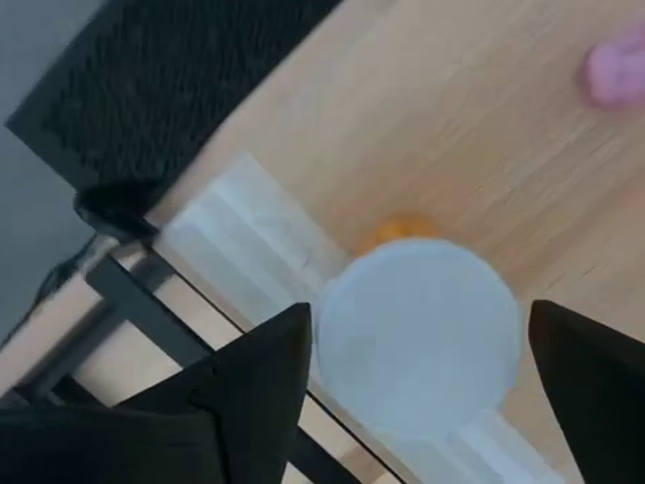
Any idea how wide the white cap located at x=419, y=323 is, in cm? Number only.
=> 4.1
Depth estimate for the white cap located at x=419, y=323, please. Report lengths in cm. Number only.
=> 8.4
